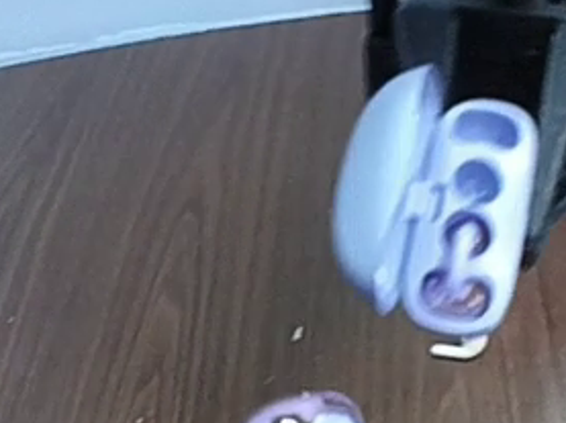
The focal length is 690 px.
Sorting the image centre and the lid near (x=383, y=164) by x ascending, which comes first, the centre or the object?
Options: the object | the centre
the centre
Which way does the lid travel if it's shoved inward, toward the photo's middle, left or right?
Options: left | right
left
